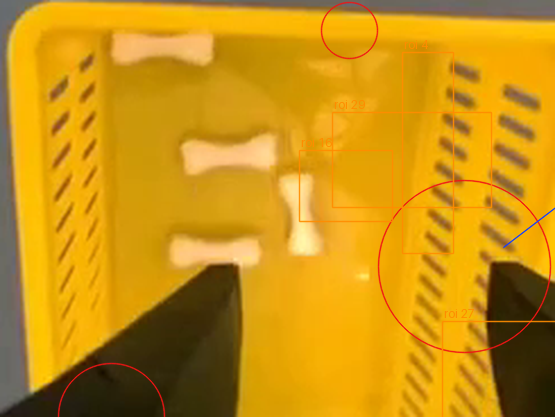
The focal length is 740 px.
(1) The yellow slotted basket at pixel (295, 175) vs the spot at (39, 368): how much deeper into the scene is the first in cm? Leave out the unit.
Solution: 5.1
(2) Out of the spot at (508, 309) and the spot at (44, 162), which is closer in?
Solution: spot at (508, 309)
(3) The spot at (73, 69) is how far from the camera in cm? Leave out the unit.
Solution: 15.6
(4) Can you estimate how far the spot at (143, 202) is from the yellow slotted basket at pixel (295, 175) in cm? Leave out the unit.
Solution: 4.2
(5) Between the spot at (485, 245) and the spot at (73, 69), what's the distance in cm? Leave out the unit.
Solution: 10.6
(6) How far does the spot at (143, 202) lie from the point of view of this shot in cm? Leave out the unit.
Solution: 20.4
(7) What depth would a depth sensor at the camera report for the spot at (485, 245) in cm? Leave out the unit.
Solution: 18.2
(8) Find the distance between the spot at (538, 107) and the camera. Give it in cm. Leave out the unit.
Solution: 16.1
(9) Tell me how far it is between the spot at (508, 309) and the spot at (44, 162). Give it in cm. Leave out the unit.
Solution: 8.7
